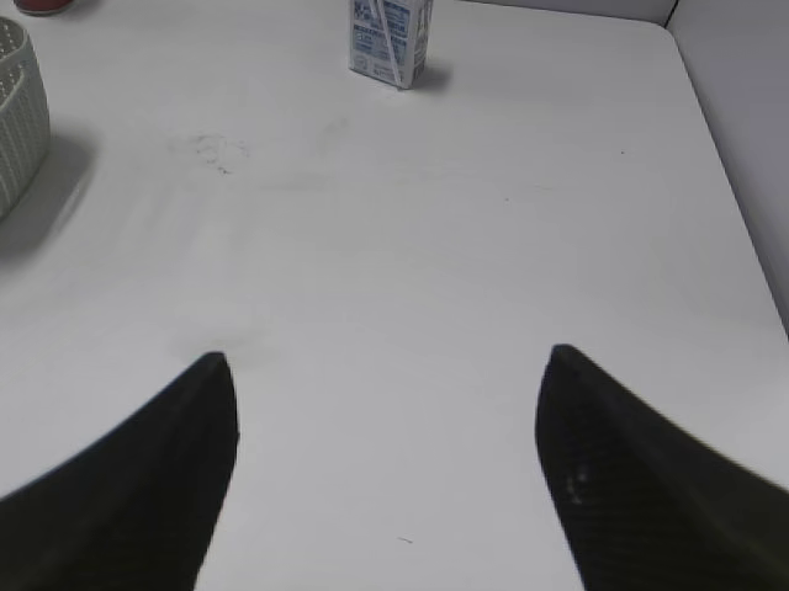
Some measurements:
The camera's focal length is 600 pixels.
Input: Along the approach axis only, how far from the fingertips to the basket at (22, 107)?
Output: 323 mm
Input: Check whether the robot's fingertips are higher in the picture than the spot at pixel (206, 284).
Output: no
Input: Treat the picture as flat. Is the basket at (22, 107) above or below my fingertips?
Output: above
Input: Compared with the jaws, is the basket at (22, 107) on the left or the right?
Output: left
